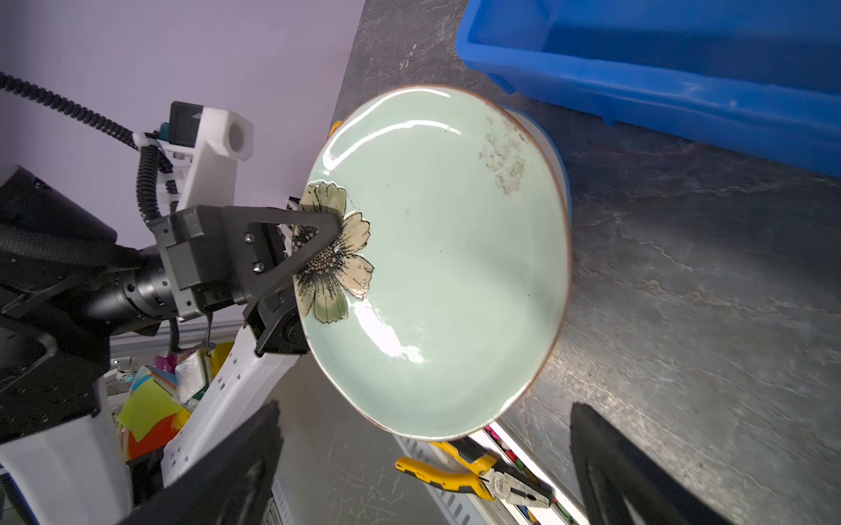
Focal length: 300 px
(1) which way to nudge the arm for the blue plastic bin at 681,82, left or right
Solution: right
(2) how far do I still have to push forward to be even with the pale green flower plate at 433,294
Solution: 0.087 meters
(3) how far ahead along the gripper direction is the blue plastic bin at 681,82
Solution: 0.093 meters
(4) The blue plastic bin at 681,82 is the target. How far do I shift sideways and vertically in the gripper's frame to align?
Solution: right by 0.121 meters and up by 0.092 meters
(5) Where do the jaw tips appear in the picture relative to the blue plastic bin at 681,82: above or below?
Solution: below
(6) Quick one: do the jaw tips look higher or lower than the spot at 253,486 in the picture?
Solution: higher
